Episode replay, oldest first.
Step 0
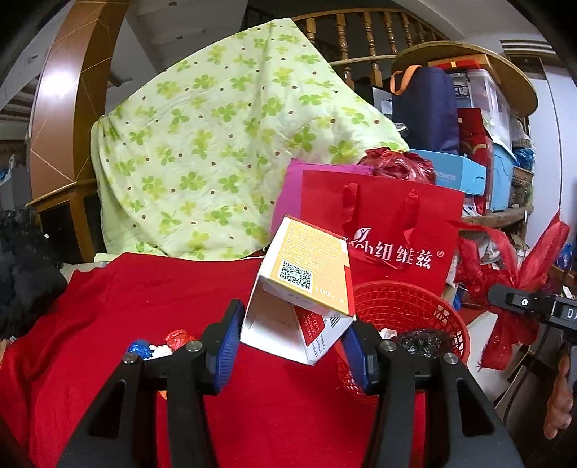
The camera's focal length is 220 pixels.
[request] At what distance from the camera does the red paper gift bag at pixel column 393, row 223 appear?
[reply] The depth is 0.400 m.
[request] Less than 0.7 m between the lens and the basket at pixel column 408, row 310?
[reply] Yes
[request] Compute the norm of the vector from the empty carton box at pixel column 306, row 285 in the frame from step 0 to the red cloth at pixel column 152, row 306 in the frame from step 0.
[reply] roughly 0.632 m
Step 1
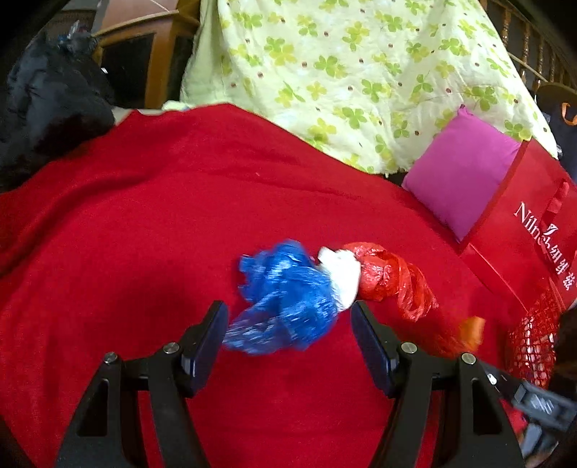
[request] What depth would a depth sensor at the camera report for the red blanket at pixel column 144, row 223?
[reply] Depth: 0.235 m.
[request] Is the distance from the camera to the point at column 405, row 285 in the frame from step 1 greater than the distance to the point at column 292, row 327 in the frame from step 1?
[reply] Yes
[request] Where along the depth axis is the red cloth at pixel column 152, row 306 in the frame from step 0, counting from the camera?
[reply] Depth: 0.545 m.
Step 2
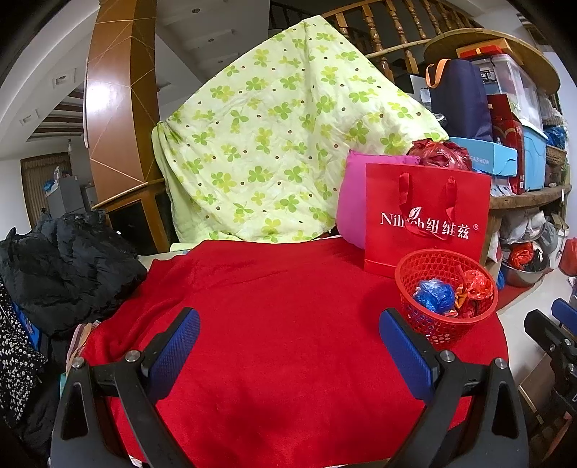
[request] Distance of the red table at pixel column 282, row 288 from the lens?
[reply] I'd estimate 0.676 m.
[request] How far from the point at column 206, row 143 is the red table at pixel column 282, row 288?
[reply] They're about 0.910 m apart.
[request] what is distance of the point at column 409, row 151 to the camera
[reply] Looks like 0.624 m.
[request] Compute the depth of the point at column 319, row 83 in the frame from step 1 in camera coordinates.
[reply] It's about 0.645 m away.
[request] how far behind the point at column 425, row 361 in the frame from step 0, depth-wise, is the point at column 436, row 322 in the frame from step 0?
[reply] My estimate is 0.258 m.
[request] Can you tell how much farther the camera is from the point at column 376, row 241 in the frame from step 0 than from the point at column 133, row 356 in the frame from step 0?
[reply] By about 0.370 m.
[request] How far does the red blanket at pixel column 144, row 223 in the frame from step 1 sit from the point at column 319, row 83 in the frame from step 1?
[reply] I get 0.766 m.
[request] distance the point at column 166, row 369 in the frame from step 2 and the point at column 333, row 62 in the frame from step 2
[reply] About 1.300 m apart.
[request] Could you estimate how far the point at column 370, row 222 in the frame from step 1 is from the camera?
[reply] 0.365 m or so.
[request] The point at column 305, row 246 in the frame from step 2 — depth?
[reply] Its depth is about 0.930 m.
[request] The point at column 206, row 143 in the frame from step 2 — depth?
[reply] About 1.070 m from the camera.
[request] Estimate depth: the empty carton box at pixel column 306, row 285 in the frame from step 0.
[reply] It's roughly 0.089 m from the lens.
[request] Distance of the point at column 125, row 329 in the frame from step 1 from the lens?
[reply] Estimated at 0.140 m.
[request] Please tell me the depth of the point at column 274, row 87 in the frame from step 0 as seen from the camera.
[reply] Looks like 0.786 m.
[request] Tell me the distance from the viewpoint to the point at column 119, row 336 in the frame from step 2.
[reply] Looks like 0.485 m.
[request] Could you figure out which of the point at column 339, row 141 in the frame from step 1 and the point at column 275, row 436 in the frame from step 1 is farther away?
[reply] My answer is the point at column 339, row 141 in the frame from step 1.
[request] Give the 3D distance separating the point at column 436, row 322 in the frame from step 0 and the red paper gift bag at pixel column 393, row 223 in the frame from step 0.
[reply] 0.212 m or so.
